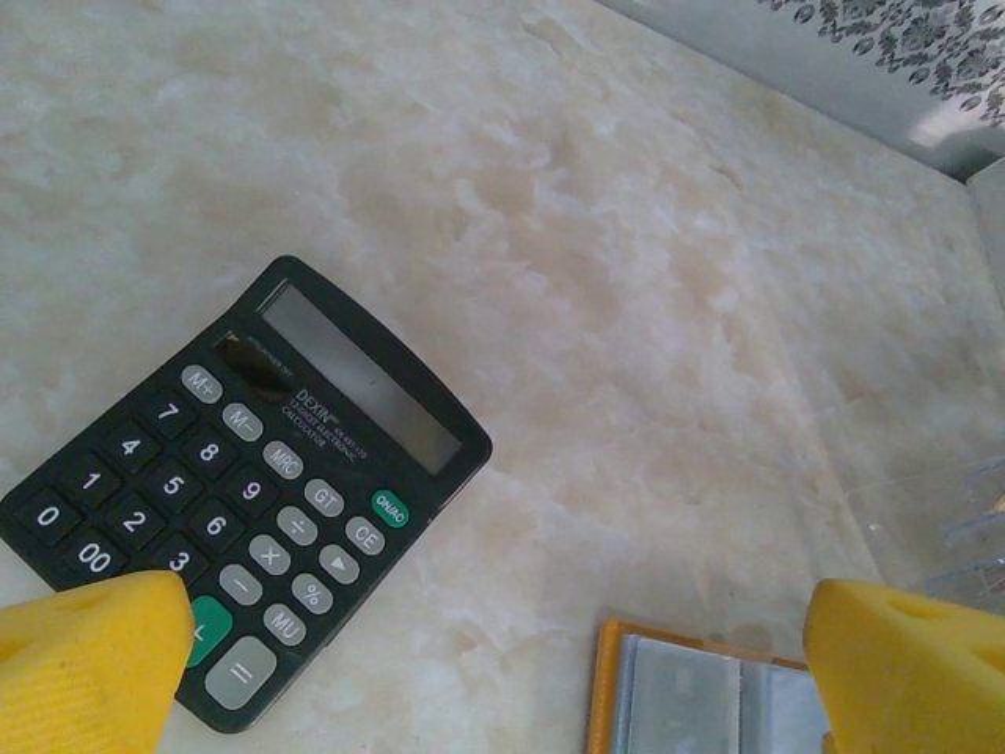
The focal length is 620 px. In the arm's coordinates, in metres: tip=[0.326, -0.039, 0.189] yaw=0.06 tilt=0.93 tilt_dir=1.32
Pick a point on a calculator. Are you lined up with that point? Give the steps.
Calculator: at (277, 464)
Spot straight below the gripper: (331, 631)
Error right in the image: about -0.029 m
Error up in the image: about 0.059 m
Image right, in the arm's axes = (cos(yaw), sin(yaw)) = (cos(0.06), sin(0.06)) = (0.998, 0.060)
Image up, in the arm's axes = (-sin(yaw), cos(yaw)) = (-0.060, 0.998)
Move = error right * image right + error up * image up = -0.029 * (0.998, 0.060) + 0.059 * (-0.060, 0.998) = (-0.032, 0.057) m
Target = tip + move = (0.326, -0.039) + (-0.032, 0.057) = (0.294, 0.018) m
Length of the move = sqrt((-0.032)^2 + 0.057^2) = 0.065 m
Lined up (within 0.02 m)? 0.065 >= 0.02, so no
